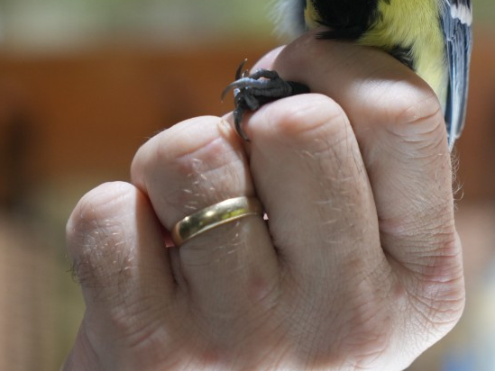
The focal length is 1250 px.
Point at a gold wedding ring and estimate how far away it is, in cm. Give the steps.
Location: (215, 217)
Endpoints: (171, 233), (260, 200)
Span in pixels = √((260 - 171)² + (233 - 200)²) = 95 px
Physical span ≈ 2.1 cm
Depth = focal length × physical span / span in pixels = 1250 × 2.1 / 95 = 27.6 cm
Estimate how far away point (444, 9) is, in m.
0.306
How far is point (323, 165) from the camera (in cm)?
27.7
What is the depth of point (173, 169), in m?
0.279
